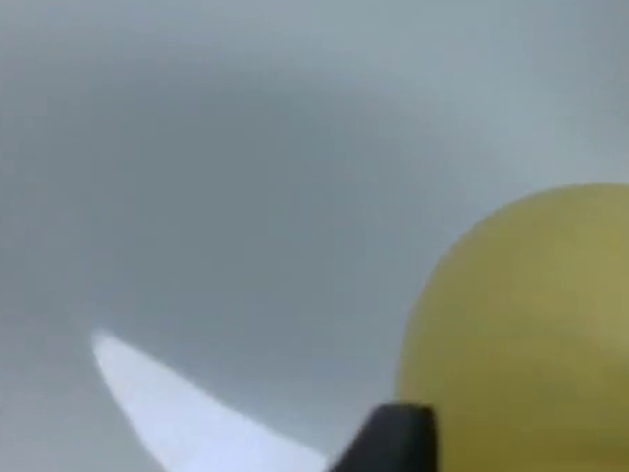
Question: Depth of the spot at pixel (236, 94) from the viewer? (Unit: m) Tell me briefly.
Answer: The z-distance from the camera to the spot at pixel (236, 94) is 0.218m.

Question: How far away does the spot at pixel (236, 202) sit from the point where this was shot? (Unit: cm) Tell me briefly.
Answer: From where the picture was taken, the spot at pixel (236, 202) is about 22.1cm away.

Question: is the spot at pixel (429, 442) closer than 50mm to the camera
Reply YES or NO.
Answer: NO.

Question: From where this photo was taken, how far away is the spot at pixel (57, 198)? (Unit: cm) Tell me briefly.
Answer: The spot at pixel (57, 198) lies at roughly 23.6cm from the camera.

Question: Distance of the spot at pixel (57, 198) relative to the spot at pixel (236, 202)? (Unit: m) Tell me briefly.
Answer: Going straight from the spot at pixel (236, 202) to the spot at pixel (57, 198) covers 0.035m.

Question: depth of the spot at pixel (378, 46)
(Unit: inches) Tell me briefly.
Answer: The camera sees the spot at pixel (378, 46) at a depth of 8.1in.

